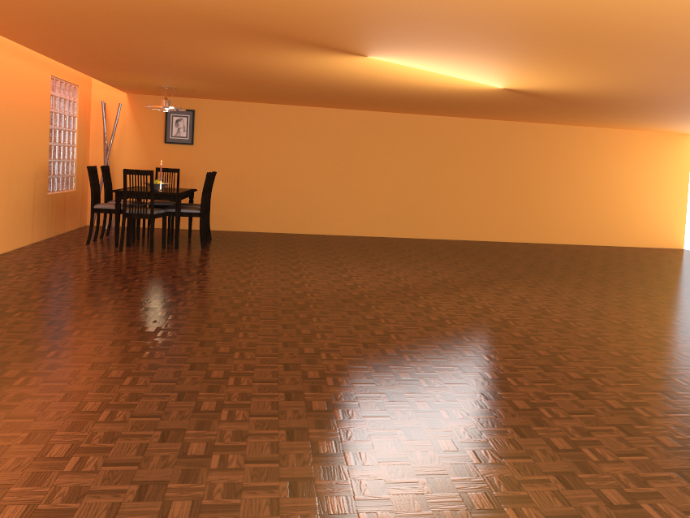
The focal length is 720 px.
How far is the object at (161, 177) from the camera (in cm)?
753.9
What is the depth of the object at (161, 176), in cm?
805.5
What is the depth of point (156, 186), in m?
7.751
